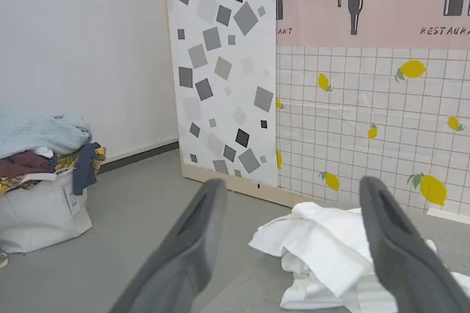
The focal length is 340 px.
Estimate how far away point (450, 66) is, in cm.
93.2
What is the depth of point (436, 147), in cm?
101.3
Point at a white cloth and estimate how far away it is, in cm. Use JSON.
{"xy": [314, 237], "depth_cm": 38.3}
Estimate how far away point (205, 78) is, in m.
1.38
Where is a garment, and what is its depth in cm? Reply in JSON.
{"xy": [3, 133], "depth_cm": 100.7}
